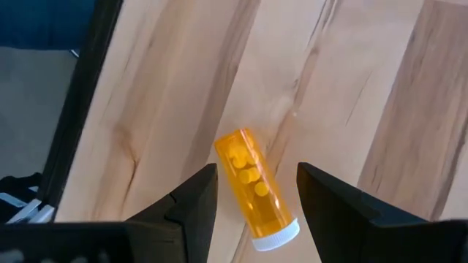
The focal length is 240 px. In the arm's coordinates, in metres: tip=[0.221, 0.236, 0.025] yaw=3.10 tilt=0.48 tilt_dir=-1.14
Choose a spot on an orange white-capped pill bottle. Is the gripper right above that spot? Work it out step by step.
Orange white-capped pill bottle: at (255, 191)
Where the gripper would land: (266, 168)
Offset right in the picture: about -0.004 m
Offset up in the picture: about -0.012 m
Picture right, in the arm's axes = (cos(yaw), sin(yaw)) = (cos(3.10), sin(3.10)) = (-0.999, 0.042)
Picture up, in the arm's axes = (-sin(yaw), cos(yaw)) = (-0.042, -0.999)
Move = offset right * picture right + offset up * picture up = -0.004 * (-0.999, 0.042) + (-0.012) * (-0.042, -0.999) = (0.005, 0.012) m
Goal = tip + move = (0.221, 0.236) + (0.005, 0.012) = (0.226, 0.248) m
Distance to move = sqrt(0.005^2 + 0.012^2) = 0.013 m
Lined up (within 0.02 m)? 0.013 < 0.02, so yes
